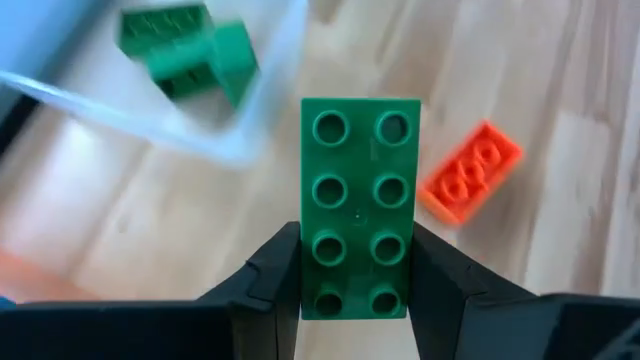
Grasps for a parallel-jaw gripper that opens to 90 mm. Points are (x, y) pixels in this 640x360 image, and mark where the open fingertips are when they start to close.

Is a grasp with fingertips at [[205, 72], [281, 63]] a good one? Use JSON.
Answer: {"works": true}

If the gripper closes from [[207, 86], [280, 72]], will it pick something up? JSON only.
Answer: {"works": true}

